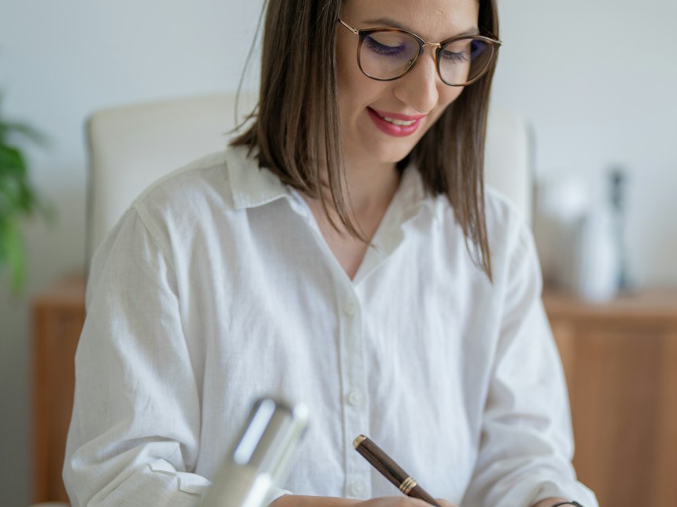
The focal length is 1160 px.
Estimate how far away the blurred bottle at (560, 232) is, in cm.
251.6
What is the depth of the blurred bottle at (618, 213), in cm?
253.5
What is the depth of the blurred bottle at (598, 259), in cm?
240.8
